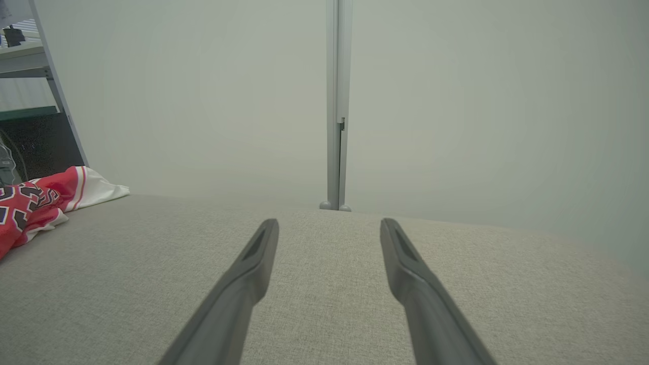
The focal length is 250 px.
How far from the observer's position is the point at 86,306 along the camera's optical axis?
247 millimetres

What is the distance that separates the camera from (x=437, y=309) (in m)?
0.07

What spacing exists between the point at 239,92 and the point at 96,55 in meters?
0.53

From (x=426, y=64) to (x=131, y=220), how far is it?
70.3 cm

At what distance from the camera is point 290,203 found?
0.85 m

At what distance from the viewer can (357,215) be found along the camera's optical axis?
1.530 ft

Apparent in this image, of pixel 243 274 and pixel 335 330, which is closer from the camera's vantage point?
pixel 243 274

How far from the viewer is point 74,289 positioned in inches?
10.51

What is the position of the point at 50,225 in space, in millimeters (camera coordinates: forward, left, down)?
(394, 454, 38)

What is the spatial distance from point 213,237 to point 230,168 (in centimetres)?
53.4

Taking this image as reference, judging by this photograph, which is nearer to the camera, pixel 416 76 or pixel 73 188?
pixel 73 188

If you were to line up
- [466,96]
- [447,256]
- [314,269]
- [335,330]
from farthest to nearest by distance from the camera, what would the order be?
[466,96]
[447,256]
[314,269]
[335,330]

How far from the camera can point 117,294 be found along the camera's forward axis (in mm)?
261

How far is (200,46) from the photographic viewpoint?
0.70 m

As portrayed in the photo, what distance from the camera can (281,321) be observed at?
0.758ft

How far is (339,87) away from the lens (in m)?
0.66

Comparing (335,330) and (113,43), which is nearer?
(335,330)

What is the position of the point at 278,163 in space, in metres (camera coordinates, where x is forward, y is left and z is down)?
(0.800, 0.150, -0.127)

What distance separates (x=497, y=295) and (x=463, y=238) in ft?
0.43

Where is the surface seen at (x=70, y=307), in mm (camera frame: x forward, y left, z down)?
(245, 263, 108)

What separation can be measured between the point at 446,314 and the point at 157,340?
0.25 metres

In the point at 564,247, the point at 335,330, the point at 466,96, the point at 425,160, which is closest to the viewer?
the point at 335,330

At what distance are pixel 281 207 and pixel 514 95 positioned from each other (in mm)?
598
